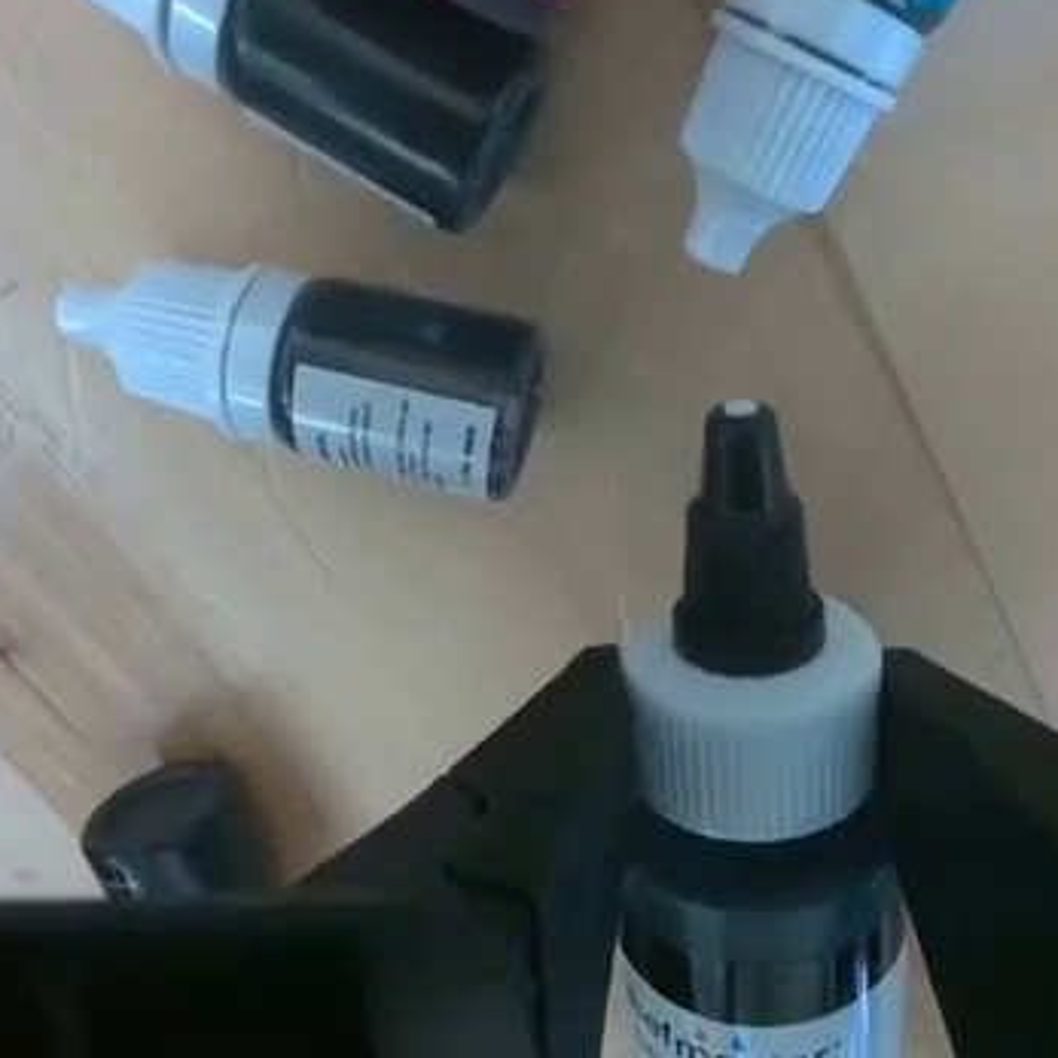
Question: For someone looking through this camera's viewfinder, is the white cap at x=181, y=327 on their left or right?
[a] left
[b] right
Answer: [a]

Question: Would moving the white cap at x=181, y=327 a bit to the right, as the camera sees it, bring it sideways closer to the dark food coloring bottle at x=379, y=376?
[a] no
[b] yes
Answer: [b]

